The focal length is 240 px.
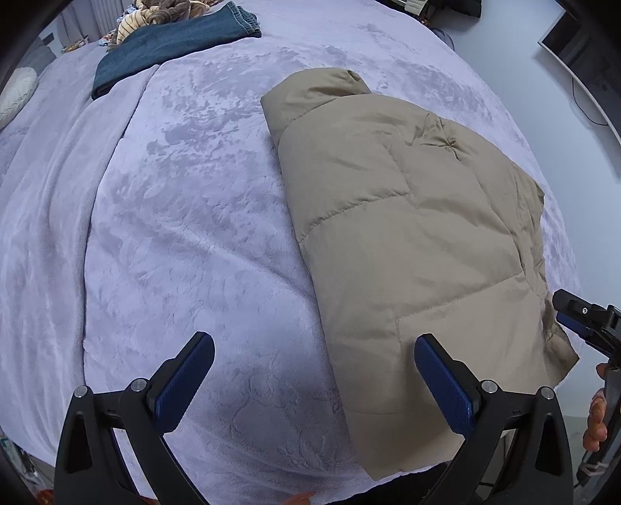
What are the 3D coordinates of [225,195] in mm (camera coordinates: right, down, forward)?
(-95, -76, 245)

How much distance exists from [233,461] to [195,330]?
0.136 metres

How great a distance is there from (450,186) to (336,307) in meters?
0.120

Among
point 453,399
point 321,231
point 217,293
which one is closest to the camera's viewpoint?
point 453,399

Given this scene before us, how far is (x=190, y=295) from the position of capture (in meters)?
0.215

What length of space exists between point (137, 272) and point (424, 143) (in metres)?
0.309

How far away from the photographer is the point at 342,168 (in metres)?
0.163

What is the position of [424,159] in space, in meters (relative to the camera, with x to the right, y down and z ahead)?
(0.087, -0.082, 0.160)

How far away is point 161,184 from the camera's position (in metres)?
0.241

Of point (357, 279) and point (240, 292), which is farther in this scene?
point (240, 292)

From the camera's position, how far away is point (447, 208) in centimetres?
14.5

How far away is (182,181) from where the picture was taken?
24.5cm

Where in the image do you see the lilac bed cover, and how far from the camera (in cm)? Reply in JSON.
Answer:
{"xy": [186, 218], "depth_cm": 23.2}

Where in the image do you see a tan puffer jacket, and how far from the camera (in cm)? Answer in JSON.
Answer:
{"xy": [411, 233], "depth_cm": 14.1}

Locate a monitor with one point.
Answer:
[582, 43]

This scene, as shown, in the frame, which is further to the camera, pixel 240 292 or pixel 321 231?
pixel 240 292

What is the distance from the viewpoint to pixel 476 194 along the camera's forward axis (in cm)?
14.8

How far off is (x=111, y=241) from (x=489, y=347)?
1.239ft

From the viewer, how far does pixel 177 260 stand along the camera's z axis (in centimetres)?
22.2

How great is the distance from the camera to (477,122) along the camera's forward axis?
1.135 ft
